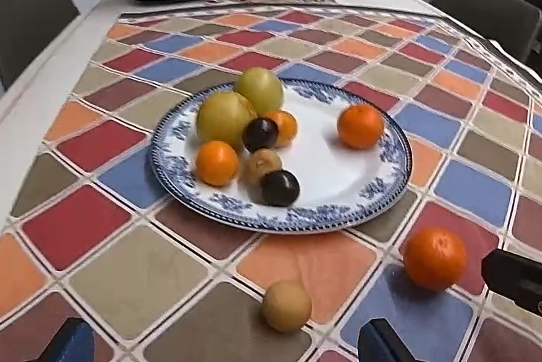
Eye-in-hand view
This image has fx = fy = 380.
The breadth of the small tan fruit located at (287, 305) is about 1.0 inches.
